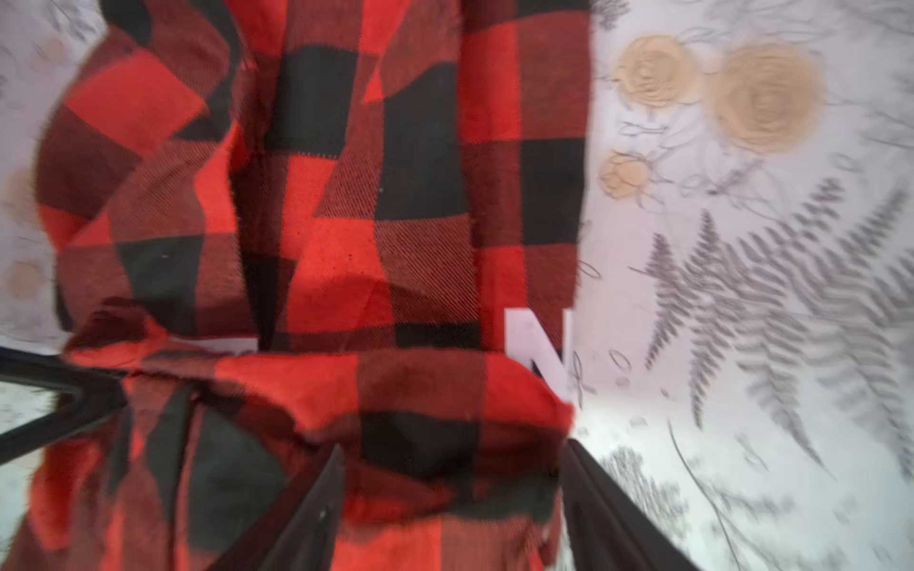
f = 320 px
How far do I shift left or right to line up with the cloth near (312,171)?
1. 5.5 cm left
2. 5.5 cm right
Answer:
1
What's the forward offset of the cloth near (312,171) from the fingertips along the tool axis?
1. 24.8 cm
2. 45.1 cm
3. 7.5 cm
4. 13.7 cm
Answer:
3
